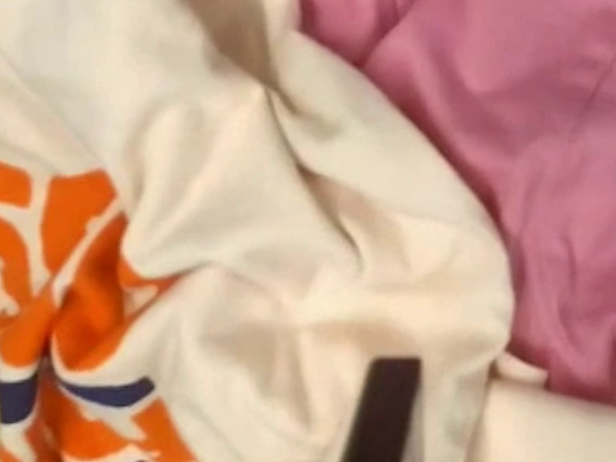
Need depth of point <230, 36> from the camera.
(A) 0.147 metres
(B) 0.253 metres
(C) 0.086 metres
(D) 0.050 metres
B
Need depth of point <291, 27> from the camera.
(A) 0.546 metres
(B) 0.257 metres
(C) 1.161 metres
B
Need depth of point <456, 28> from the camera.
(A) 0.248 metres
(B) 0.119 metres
A
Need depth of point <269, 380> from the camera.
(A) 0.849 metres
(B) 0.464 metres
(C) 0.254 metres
C
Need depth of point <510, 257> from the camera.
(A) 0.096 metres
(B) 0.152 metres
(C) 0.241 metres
C
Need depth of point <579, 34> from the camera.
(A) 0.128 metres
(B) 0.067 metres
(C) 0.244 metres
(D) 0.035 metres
C
